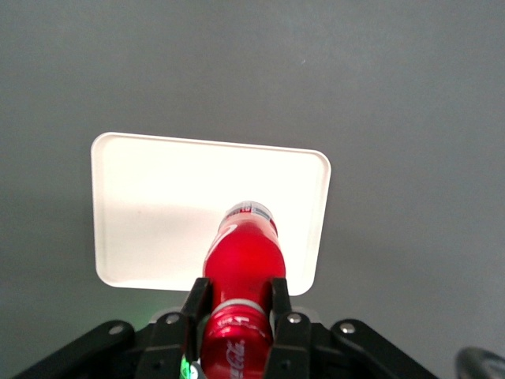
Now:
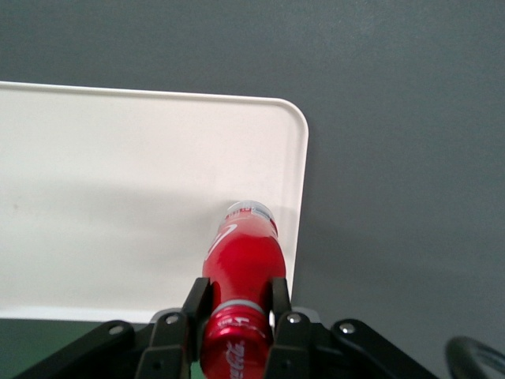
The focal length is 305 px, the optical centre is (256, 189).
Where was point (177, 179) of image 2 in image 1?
[246, 198]
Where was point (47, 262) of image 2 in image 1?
[155, 250]
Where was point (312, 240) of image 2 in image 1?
[326, 238]
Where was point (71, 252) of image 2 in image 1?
[171, 243]
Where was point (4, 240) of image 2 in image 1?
[129, 235]
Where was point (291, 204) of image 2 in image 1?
[315, 215]
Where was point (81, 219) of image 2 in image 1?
[181, 222]
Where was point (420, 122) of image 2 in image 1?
[394, 167]
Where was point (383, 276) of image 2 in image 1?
[371, 263]
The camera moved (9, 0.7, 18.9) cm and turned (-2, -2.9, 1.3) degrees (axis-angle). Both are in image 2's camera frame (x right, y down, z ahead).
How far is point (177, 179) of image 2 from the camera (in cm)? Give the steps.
In image 1: (246, 198)
Lens distortion: small
Corrected for the turn = (246, 198) rotated by (2, 2.9, -1.3) degrees = (262, 187)
Parallax in x = 262 - 177 = 85 px
Pixels from centre = 262 - 256 = 6 px
Depth = (focal length * move right - pixels from centre * move ahead) / parallax = (305 * 9 - 6 * 18.9) / 85 = (2745 - 113.4) / 85 = 2631.6 / 85 = 31.0 cm
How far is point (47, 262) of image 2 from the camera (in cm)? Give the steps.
In image 1: (155, 250)
Lens distortion: small
Corrected for the turn = (155, 250) rotated by (2, 2.9, -1.3) degrees = (174, 240)
Parallax in x = 174 - 47 = 127 px
Pixels from centre = 174 - 256 = -82 px
Depth = (focal length * move right - pixels from centre * move ahead) / parallax = (305 * 9 - (-82) * 18.9) / 127 = (2745 - (-1549.8)) / 127 = 4294.8 / 127 = 33.8 cm
